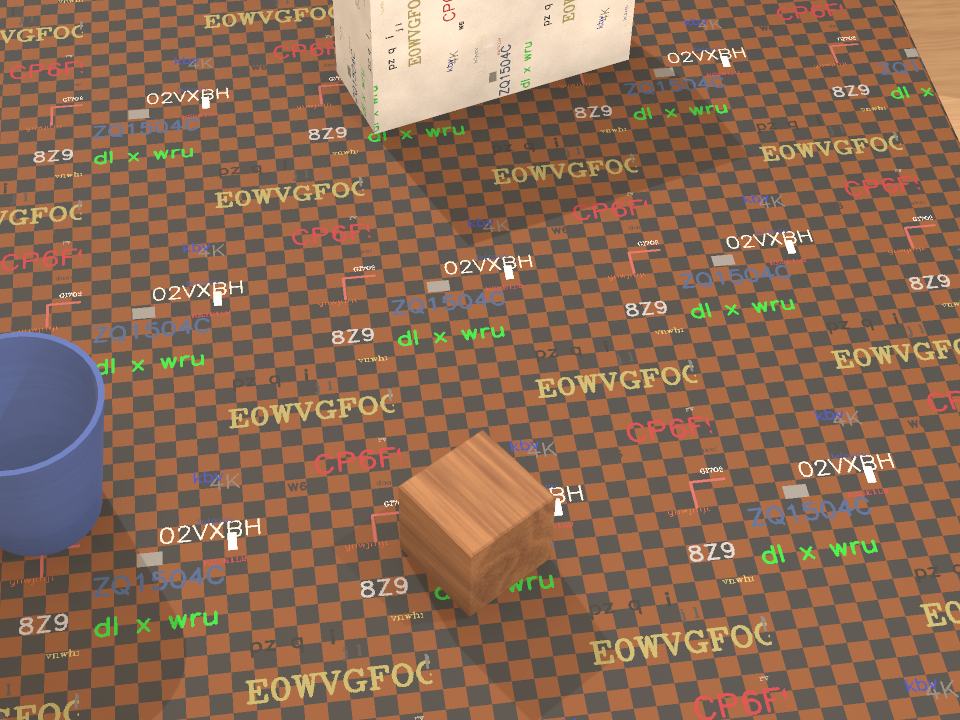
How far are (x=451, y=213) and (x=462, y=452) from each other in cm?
22.1

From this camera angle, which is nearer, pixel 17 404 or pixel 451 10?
pixel 17 404

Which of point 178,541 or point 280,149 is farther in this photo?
point 280,149

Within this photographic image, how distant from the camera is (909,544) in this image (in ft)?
2.902

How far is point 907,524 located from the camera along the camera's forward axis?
0.893 m

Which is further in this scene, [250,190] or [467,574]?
[250,190]

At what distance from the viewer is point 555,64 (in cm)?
109.4

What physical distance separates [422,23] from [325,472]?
28.1cm

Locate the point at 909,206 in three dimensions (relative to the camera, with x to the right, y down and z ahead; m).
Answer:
(0.252, -0.090, 1.039)

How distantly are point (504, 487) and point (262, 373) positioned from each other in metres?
0.177

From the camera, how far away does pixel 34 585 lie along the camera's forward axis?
86.0 cm

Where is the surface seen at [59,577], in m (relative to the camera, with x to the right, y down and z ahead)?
(-0.205, 0.106, 0.863)

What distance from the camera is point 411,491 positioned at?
83.5 cm

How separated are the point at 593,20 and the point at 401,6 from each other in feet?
0.446

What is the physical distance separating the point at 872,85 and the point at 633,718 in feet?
1.566

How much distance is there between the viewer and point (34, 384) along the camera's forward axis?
2.861 ft

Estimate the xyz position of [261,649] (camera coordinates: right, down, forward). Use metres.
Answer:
(-0.103, 0.137, 0.839)

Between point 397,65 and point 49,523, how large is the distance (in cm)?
35.2

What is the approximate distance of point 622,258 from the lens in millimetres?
1008

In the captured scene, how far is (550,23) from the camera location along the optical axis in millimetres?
1066

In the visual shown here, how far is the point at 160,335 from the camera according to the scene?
0.964 m
